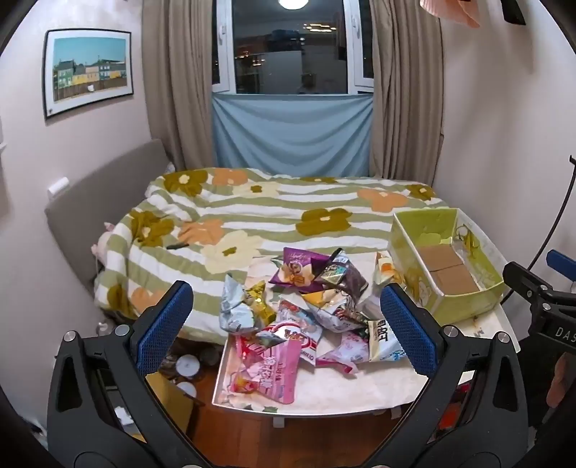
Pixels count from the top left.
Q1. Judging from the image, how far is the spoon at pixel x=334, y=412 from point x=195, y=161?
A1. I can't find the spoon in this picture.

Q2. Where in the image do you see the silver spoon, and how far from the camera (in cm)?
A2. I'd need a view that shows the silver spoon, and this one doesn't.

Q3. What's the range from the camera to point x=159, y=76?
A3. 115.2 centimetres

Q4. Do you have the pink bag in sight?
A4. yes

Q5. Give the pixel coordinates of the small white table.
A5. x=360, y=389

Q6. At which pixel can you see a flowered green-striped blanket, and how far away, in cm?
A6. x=252, y=216, 111.1 centimetres

Q7. camera to point x=219, y=143 distance pls
A7. 164.9 centimetres

